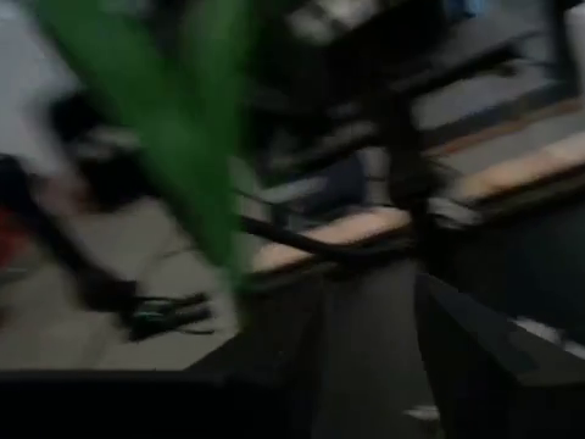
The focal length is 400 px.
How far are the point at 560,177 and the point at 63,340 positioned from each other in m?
3.195

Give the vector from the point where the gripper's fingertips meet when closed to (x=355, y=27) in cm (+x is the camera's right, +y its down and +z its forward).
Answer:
(0.5, -10.1, 6.0)

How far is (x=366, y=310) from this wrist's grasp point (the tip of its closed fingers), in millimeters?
509

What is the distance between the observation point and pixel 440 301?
0.082 m

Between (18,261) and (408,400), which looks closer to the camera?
(408,400)

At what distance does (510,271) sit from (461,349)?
20.86 inches

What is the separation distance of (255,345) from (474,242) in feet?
2.015

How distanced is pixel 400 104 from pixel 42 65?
204.11 inches

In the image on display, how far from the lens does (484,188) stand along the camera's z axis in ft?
2.259

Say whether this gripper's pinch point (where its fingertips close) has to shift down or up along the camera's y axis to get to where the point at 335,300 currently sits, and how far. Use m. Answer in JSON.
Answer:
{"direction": "down", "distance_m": 0.114}

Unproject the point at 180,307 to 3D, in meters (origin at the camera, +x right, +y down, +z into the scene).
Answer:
(-0.224, 0.179, 0.830)

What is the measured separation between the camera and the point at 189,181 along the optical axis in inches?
4.47

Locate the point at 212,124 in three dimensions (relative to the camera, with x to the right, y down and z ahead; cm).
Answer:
(-2.2, -2.7, 11.6)

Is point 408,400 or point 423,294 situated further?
point 408,400

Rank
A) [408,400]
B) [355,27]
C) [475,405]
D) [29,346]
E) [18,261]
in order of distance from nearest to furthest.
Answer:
[475,405], [355,27], [408,400], [29,346], [18,261]

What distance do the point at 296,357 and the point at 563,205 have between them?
66.4 centimetres

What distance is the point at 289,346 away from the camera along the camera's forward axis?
0.065 meters

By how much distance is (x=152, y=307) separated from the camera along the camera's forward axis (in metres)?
0.842

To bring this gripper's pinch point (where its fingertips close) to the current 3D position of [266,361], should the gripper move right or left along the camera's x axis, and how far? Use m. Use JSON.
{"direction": "left", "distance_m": 0.026}

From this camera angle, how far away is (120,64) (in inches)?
4.13

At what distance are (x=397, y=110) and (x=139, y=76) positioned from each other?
521 mm

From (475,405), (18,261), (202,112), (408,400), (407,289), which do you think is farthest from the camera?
(18,261)

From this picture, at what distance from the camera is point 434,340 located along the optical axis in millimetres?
87

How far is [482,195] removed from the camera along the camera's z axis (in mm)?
672

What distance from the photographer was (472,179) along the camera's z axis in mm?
730

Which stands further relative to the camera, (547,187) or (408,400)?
(547,187)

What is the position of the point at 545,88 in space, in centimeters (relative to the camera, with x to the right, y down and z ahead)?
(184.8, -96.2, 269.9)
